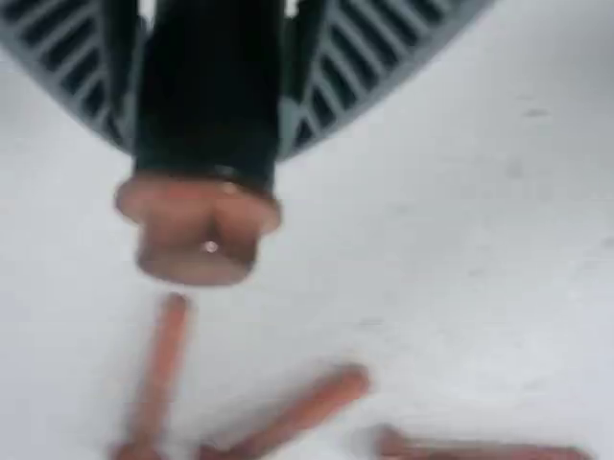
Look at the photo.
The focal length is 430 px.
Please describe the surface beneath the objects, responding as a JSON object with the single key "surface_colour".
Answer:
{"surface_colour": "white"}
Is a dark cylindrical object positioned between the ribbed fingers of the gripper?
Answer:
Yes, a dark cylindrical object is positioned between the ribbed fingers.
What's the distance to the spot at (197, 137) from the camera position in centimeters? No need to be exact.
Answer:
9 cm
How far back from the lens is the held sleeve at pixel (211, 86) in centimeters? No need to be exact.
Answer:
10 cm
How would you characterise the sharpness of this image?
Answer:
Blurry and soft
